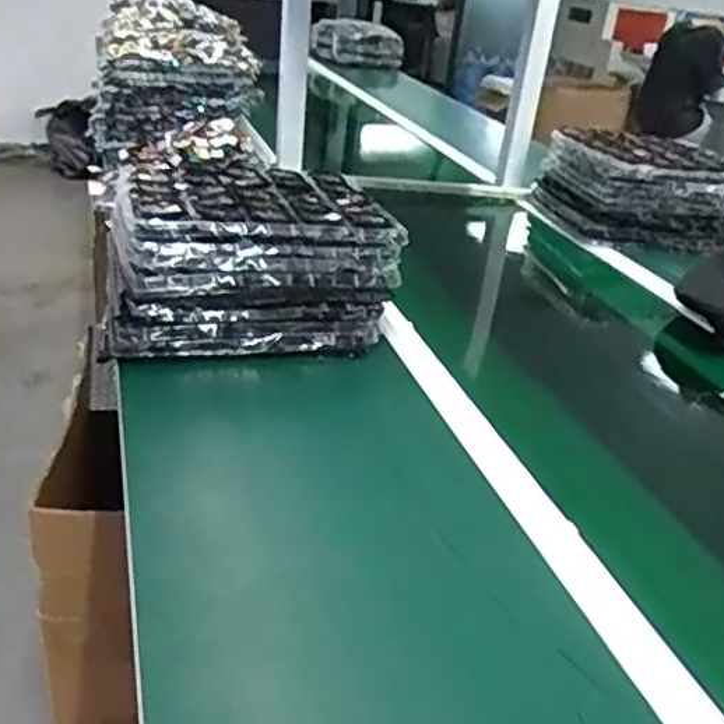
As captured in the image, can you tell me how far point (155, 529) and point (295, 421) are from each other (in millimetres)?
196

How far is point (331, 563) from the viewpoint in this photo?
21.88 inches

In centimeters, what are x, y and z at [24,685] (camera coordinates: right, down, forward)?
(-56.0, 53.5, 123.8)

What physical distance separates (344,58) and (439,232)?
1.288 metres

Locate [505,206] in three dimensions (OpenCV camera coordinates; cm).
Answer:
(26.7, -28.8, 149.0)

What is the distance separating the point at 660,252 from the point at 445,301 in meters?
0.457

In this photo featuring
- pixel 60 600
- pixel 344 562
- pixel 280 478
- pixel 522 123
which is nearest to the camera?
pixel 344 562

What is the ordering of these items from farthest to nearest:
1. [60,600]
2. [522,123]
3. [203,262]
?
1. [522,123]
2. [60,600]
3. [203,262]

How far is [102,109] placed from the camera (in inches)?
54.46

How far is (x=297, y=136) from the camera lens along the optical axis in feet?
4.360

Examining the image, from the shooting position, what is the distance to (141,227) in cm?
76.3

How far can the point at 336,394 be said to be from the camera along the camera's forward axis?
758mm

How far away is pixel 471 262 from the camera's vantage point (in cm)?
154.8

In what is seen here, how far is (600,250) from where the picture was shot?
129.5 centimetres

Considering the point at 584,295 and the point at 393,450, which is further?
the point at 584,295

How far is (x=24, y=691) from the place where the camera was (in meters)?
1.236

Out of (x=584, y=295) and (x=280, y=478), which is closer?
(x=280, y=478)

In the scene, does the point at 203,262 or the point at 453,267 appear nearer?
the point at 203,262

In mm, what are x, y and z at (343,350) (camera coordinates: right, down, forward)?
(-21, -12, 848)

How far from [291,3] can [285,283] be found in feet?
2.273

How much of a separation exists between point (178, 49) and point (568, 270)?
30.46 inches

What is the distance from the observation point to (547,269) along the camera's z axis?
140.6 cm

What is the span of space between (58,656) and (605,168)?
1083 mm
